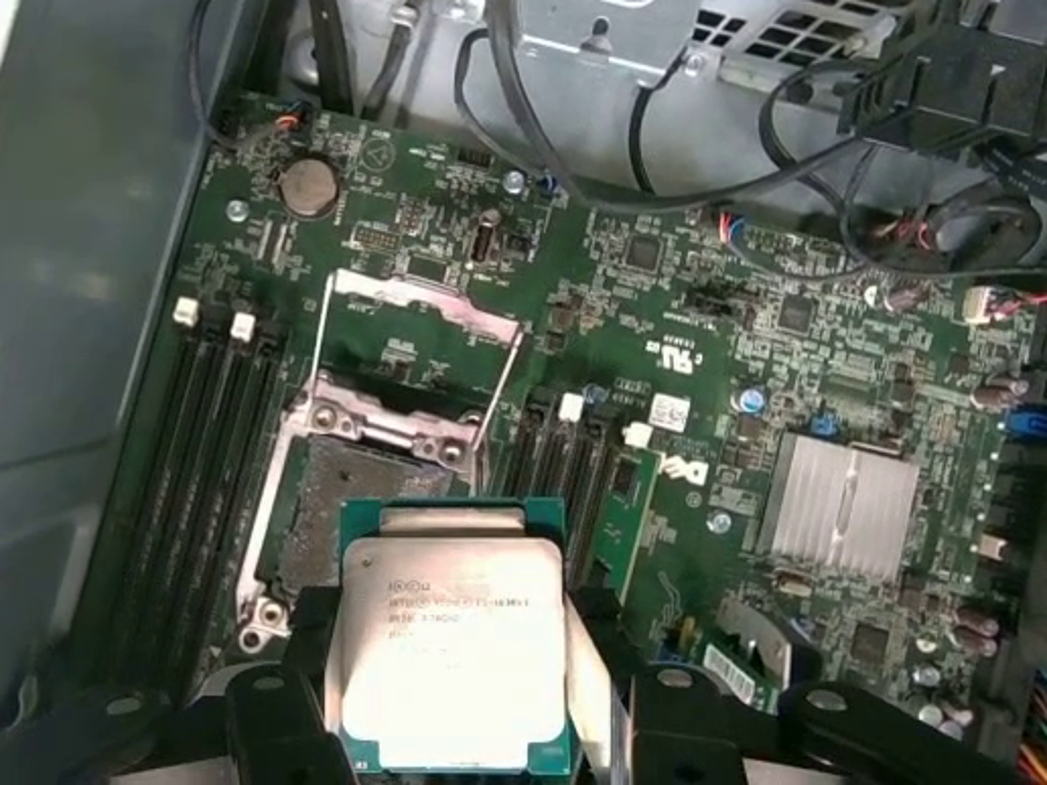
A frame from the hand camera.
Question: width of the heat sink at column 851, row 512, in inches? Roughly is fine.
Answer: 2

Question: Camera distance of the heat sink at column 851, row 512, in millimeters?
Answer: 273

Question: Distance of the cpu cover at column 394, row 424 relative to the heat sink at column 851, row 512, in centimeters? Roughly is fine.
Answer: 16

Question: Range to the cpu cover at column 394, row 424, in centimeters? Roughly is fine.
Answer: 28

